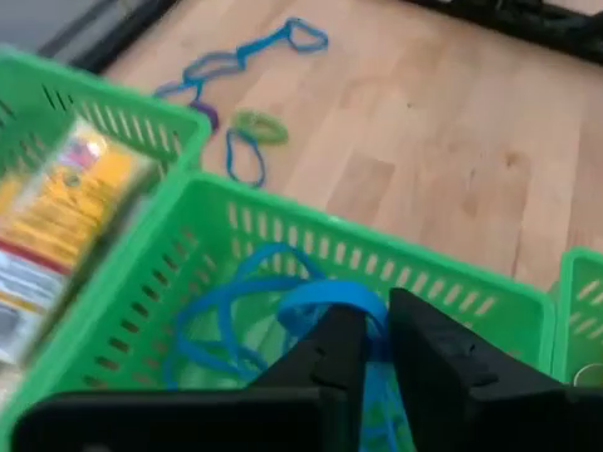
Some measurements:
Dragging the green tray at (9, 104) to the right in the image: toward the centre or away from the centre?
toward the centre
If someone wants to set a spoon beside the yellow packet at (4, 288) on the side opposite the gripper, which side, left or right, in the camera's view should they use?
left
